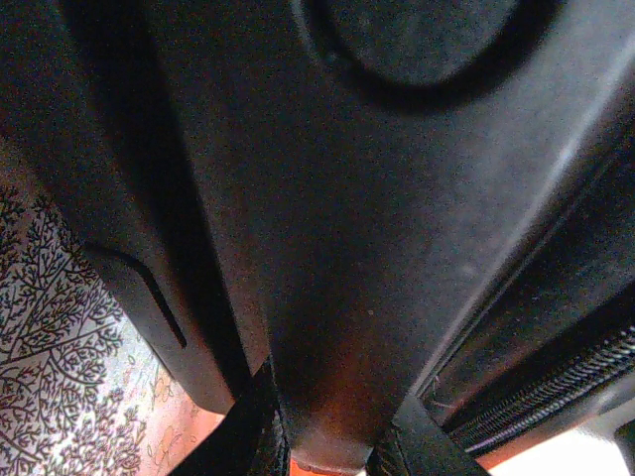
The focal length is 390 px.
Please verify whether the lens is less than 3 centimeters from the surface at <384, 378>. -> No
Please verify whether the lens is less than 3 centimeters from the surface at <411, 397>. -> No
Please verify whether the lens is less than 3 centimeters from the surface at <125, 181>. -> No
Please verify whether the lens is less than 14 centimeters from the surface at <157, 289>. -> Yes
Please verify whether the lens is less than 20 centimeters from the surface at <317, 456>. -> Yes
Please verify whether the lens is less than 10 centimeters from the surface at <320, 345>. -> Yes
